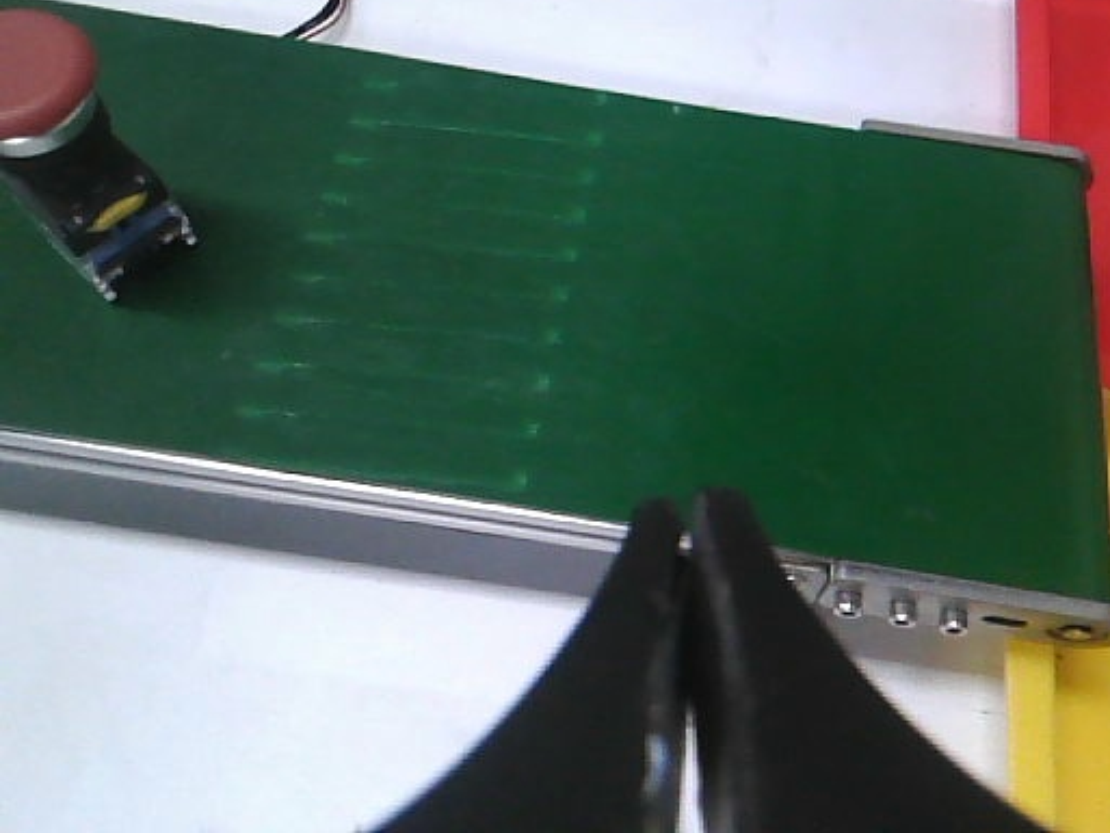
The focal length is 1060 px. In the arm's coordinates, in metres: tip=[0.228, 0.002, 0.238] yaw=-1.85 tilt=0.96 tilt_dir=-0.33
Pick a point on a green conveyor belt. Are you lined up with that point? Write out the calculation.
Green conveyor belt: pixel (464, 282)
Going straight down, the gripper lands at: (673, 815)
Error right in the picture ~ -0.061 m
Error up in the picture ~ 0.141 m
Picture right, in the arm's axes = (cos(yaw), sin(yaw)) = (cos(-1.85), sin(-1.85)) = (-0.276, -0.961)
Picture up, in the arm's axes = (-sin(yaw), cos(yaw)) = (0.961, -0.276)
Move = error right * picture right + error up * picture up = -0.061 * (-0.276, -0.961) + 0.141 * (0.961, -0.276) = (0.152, 0.020) m
New position = tip + move = (0.228, 0.002) + (0.152, 0.020) = (0.380, 0.022) m
Length of the move = sqrt(0.152**2 + 0.020**2) = 0.153 m
Lined up (within 0.02 m)? 0.153 >= 0.02, so no
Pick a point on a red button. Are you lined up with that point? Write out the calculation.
Red button: pixel (46, 53)
Going straight down, the gripper lands at: (673, 815)
Error right in the picture ~ -0.147 m
Error up in the picture ~ 0.148 m
Picture right, in the arm's axes = (cos(yaw), sin(yaw)) = (cos(-1.85), sin(-1.85)) = (-0.276, -0.961)
Picture up, in the arm's axes = (-sin(yaw), cos(yaw)) = (0.961, -0.276)
Move = error right * picture right + error up * picture up = -0.147 * (-0.276, -0.961) + 0.148 * (0.961, -0.276) = (0.183, 0.100) m
New position = tip + move = (0.228, 0.002) + (0.183, 0.100) = (0.411, 0.102) m
Length of the move = sqrt(0.183**2 + 0.100**2) = 0.209 m
Lined up (within 0.02 m)? 0.209 >= 0.02, so no
